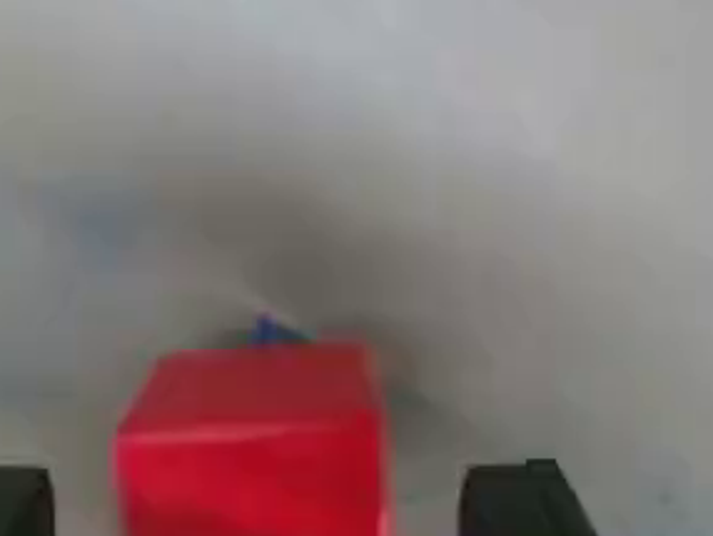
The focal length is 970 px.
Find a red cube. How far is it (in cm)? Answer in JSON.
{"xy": [253, 487], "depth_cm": 17.6}
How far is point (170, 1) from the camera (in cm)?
26.8
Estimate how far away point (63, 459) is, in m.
0.280
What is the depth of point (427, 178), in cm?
27.3
